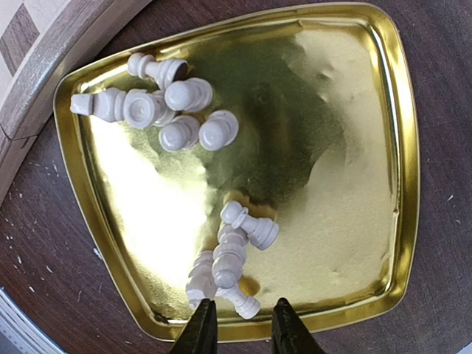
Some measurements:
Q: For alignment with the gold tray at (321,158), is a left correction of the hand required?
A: no
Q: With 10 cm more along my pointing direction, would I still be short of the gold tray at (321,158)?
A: no
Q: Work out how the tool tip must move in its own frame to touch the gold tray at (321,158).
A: right 3.8 cm, up 4.7 cm, forward 4.9 cm
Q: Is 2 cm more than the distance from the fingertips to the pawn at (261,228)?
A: no
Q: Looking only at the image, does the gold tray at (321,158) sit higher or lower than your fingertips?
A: higher
